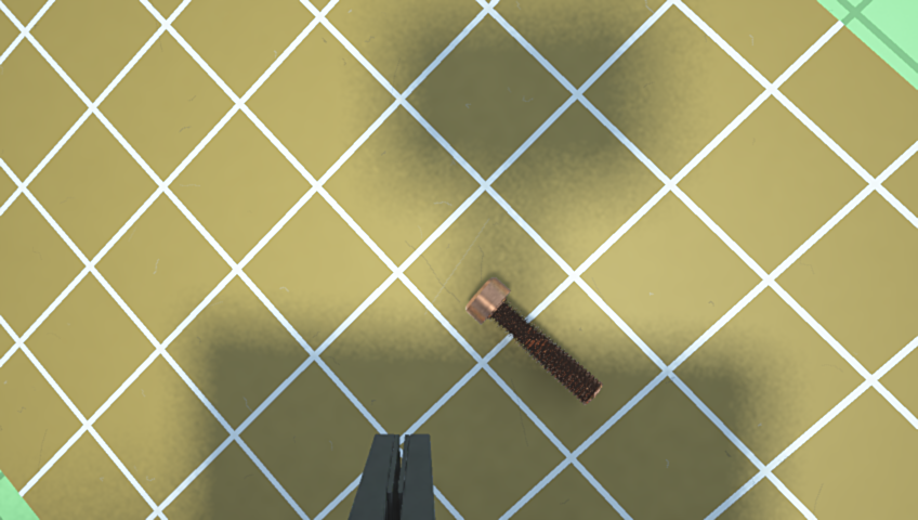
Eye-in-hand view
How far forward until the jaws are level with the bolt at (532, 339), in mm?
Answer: 40
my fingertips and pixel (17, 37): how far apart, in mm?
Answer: 190
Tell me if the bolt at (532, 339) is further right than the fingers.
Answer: Yes
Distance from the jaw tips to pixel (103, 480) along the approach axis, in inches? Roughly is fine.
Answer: 2
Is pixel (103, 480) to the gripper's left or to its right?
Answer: left
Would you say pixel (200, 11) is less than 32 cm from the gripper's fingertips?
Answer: Yes
